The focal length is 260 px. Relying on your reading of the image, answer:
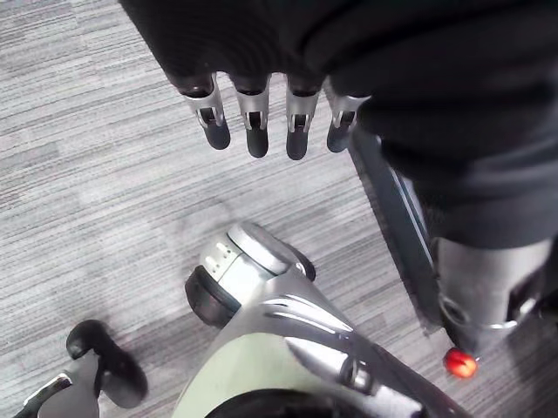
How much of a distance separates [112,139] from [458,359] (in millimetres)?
866

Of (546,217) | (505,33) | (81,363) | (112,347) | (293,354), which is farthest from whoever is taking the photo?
(112,347)

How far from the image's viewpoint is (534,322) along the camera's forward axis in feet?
2.189

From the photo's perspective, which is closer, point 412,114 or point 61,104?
point 412,114

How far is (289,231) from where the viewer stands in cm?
58.5

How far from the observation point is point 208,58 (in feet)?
0.269

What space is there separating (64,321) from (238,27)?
2.108 ft

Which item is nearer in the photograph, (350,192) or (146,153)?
(146,153)

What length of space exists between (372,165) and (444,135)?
0.540 m

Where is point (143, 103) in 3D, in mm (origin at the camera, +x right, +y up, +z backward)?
(-299, 236, -552)

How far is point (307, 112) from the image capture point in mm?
148

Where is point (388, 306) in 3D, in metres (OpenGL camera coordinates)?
(0.231, -0.207, -0.604)

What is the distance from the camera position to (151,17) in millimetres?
67

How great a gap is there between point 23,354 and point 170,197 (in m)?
0.391

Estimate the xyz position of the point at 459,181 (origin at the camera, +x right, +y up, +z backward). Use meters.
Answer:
(0.043, 0.009, -0.066)

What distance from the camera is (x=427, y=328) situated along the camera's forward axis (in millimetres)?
613

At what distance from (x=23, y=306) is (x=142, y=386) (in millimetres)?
265

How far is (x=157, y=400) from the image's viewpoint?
0.517 m

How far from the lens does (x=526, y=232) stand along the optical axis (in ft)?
0.225

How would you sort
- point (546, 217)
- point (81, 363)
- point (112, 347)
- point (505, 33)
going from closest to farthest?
point (505, 33), point (546, 217), point (81, 363), point (112, 347)

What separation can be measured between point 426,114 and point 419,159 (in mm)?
13

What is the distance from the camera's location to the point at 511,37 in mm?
45

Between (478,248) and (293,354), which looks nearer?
(478,248)
